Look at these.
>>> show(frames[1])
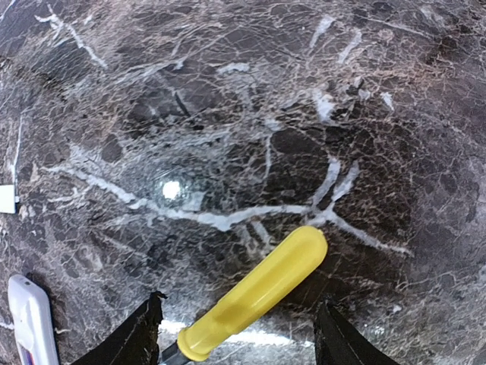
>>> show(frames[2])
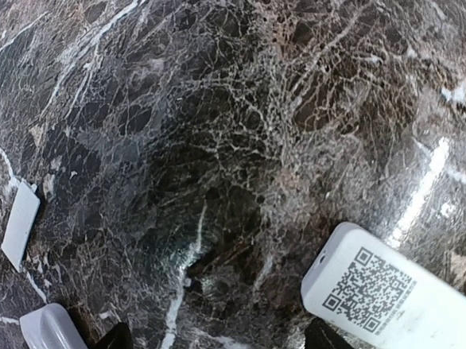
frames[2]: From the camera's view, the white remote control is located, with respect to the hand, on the right.
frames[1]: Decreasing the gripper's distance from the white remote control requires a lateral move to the left.
